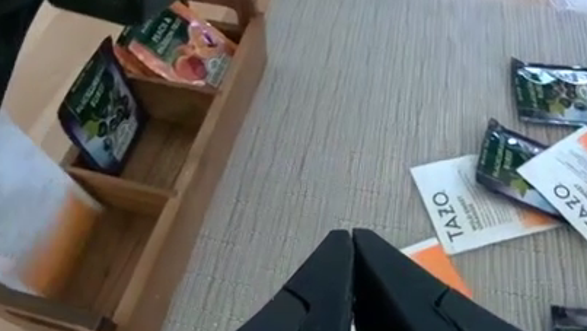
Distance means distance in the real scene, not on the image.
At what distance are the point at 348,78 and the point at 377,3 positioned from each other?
99 mm

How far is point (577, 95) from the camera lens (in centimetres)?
36.3

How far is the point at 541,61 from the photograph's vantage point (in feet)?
1.281

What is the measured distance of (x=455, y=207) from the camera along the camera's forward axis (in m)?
0.309

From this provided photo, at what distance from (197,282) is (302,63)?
196mm

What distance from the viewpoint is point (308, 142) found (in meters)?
0.341

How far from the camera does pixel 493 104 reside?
14.34 inches

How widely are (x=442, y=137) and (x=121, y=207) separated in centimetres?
22.7

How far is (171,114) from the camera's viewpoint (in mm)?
336

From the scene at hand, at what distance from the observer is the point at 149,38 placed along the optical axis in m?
0.315

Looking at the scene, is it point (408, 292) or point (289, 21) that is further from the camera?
point (289, 21)

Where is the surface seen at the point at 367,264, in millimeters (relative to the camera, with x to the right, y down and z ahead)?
(14, 18, 87)

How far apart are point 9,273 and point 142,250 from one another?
0.234ft

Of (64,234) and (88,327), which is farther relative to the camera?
(64,234)

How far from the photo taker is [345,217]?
30.7cm

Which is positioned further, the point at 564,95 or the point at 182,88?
the point at 564,95

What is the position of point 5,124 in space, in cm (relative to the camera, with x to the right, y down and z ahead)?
(-13.7, -1.9, 22.5)

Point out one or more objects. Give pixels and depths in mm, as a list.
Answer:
- black sachet (104, 108): 287 mm
